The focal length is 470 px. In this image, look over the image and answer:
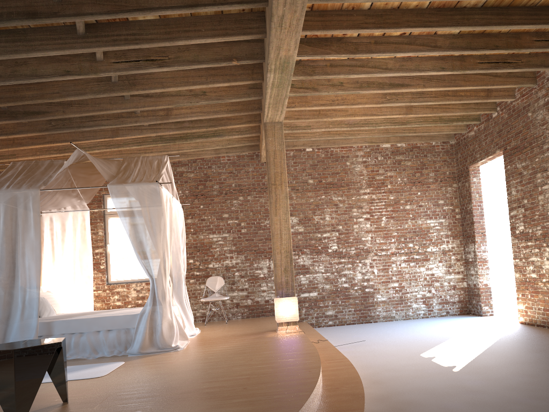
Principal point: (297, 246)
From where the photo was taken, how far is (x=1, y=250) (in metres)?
5.71

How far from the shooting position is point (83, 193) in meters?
7.32

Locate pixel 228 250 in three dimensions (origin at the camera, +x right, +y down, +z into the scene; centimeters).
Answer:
(-141, 8, 952)

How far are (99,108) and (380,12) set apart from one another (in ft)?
12.9

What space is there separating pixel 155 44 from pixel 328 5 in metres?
1.85

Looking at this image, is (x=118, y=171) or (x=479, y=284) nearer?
(x=118, y=171)

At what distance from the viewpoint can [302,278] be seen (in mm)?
9627

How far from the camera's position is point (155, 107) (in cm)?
599

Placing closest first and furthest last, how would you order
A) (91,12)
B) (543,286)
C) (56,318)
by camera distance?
1. (91,12)
2. (56,318)
3. (543,286)

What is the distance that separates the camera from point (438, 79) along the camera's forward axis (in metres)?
7.00

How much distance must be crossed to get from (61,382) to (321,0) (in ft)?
13.2

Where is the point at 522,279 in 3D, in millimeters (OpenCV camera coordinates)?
(3739, 537, 7875)

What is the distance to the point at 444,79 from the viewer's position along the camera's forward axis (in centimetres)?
701

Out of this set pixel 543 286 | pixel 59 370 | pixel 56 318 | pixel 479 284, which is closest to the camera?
pixel 59 370

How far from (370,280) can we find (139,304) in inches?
184

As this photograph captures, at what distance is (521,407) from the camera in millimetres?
3591

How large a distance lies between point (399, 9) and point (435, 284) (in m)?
6.08

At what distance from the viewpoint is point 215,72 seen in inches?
240

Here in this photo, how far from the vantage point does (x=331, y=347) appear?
617 centimetres

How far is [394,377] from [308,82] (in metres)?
4.27

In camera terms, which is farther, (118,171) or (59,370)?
(118,171)

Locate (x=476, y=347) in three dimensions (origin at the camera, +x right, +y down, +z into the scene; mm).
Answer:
(2339, 1309, 6170)

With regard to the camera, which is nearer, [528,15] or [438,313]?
[528,15]
